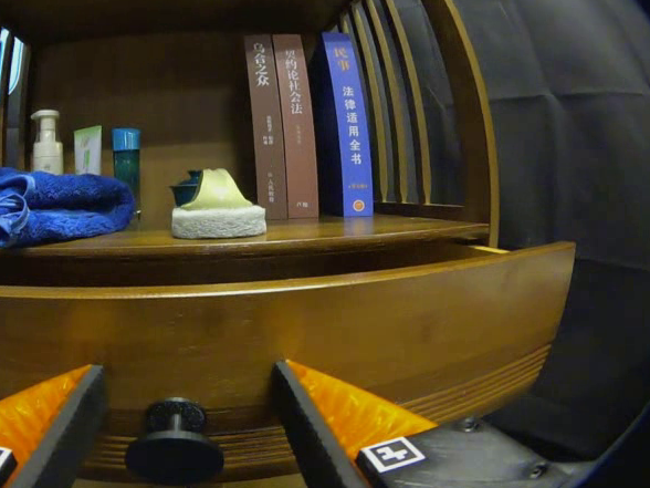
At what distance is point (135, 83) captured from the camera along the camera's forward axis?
480 mm

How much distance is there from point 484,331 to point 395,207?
0.900 ft

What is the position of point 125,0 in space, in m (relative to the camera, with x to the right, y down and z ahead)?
(-0.242, -0.405, 0.346)

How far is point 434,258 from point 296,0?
0.465 metres

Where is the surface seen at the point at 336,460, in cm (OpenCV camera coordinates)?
(0.9, 6.4, 8.0)

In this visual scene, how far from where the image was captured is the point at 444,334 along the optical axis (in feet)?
0.619

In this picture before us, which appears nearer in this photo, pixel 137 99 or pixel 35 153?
pixel 35 153

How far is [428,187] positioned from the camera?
39.9 centimetres

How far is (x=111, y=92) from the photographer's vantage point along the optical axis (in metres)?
0.467

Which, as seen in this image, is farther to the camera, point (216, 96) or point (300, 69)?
point (216, 96)

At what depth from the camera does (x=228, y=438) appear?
0.145m

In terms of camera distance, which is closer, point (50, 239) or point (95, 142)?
point (50, 239)

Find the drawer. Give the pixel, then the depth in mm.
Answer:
(182, 344), 136 mm

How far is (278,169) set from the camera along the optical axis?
0.418m

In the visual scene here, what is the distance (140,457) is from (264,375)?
69 mm

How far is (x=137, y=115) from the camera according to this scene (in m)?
0.491

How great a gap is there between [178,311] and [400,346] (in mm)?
111

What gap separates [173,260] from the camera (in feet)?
0.713
